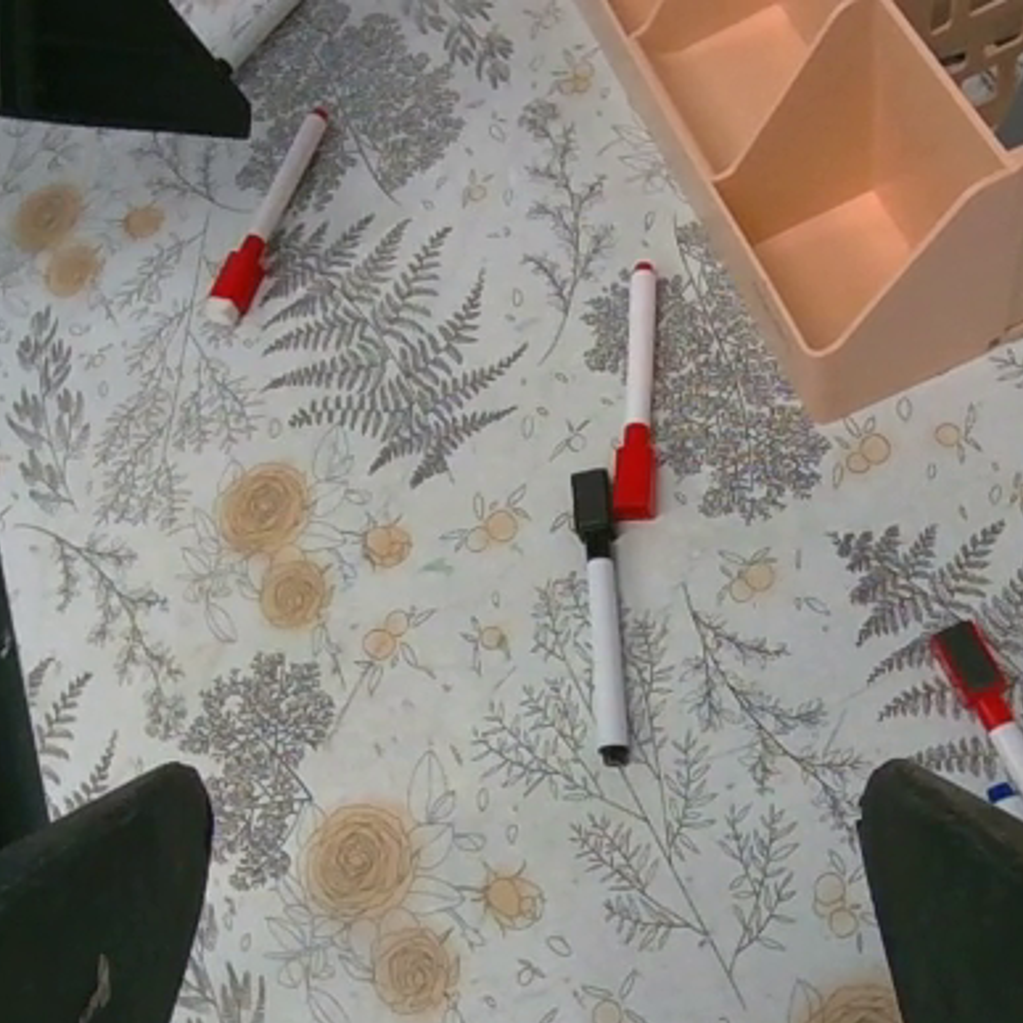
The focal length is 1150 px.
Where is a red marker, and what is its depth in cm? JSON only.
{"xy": [228, 302], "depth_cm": 47.7}
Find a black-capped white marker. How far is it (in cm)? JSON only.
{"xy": [596, 487], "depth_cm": 39.7}
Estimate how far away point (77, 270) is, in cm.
51.8
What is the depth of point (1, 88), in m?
0.347
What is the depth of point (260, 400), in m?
0.464
